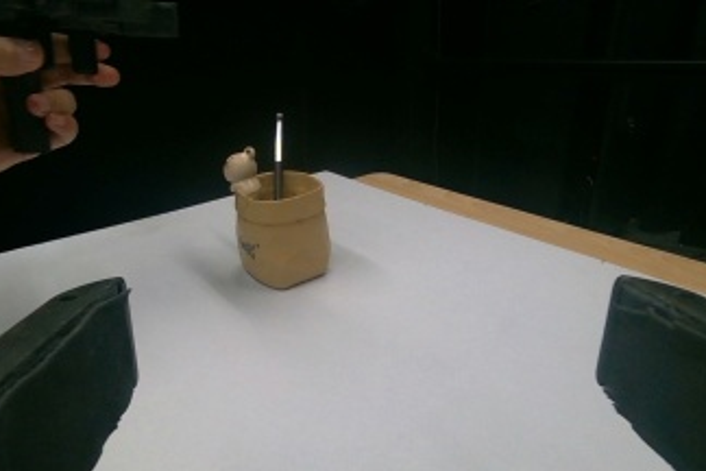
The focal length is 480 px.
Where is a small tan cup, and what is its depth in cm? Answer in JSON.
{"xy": [282, 225], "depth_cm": 36.2}
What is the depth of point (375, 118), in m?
1.454
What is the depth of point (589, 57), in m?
1.340
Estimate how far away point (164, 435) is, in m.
0.252
